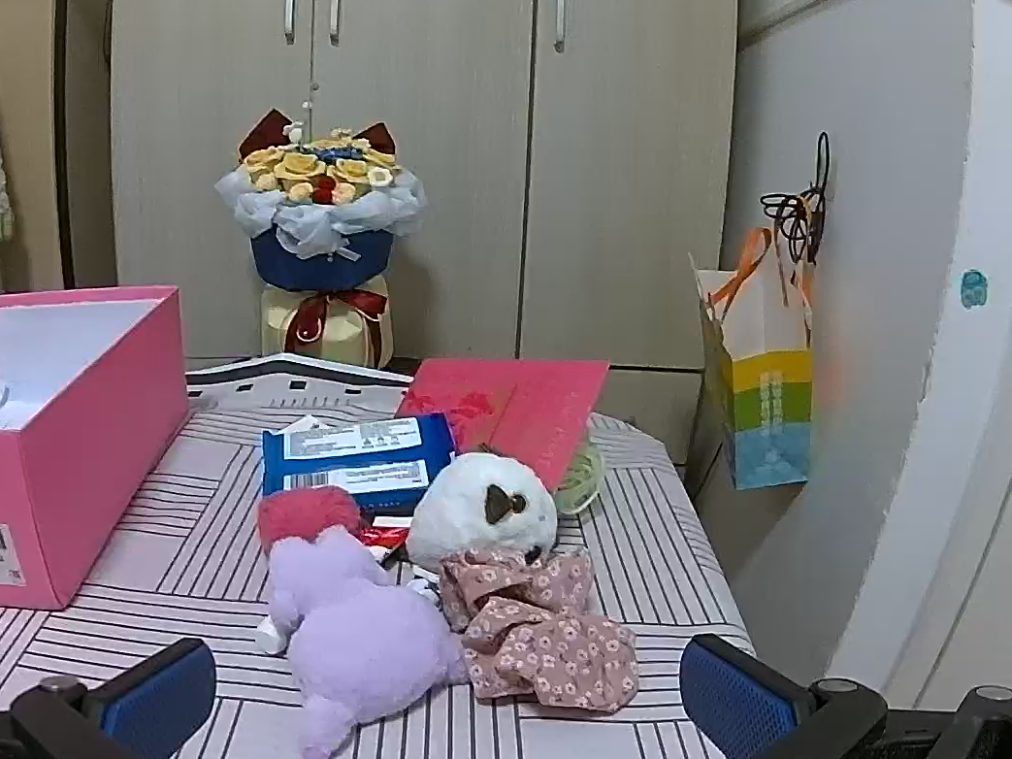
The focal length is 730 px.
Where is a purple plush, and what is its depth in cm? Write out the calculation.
Location: (371, 646)
Endpoints: (289, 658), (444, 619)
Span in pixels = √((444 - 289)² + (658 - 619)²) = 160 px
True span ≈ 7.3 cm
Depth = focal length × true span / span in pixels = 730 × 7.3 / 160 = 33.3 cm
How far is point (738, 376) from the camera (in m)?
0.787
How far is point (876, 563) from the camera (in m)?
0.673
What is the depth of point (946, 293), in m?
0.542
